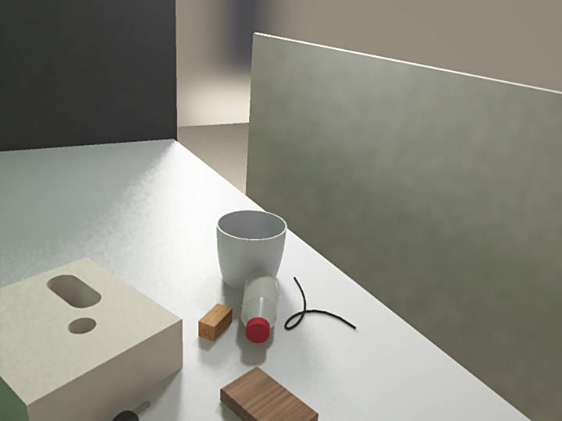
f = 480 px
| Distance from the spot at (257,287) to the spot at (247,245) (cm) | 6.4 |
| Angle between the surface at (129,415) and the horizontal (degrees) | 0 |
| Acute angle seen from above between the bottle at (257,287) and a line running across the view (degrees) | 90 |
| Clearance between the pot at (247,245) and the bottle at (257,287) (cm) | 1.1 |
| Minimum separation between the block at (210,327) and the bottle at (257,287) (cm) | 1.3 |
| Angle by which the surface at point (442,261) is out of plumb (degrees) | 0 |
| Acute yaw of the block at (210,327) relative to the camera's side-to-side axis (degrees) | 65 |
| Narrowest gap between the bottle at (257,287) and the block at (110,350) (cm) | 8.0 |
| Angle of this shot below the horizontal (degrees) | 23 |
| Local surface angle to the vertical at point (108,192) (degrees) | 90 |
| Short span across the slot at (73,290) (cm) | 3.6 |
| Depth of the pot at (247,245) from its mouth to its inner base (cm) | 8.9 |
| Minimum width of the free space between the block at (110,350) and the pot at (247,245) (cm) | 15.1 |
